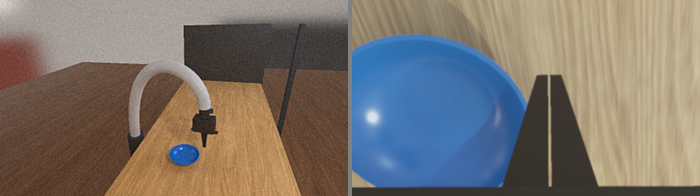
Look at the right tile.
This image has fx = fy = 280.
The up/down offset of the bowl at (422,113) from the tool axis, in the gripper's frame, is 6 cm down.
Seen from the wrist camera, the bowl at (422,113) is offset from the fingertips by 10 cm left.
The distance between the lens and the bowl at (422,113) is 22 cm.
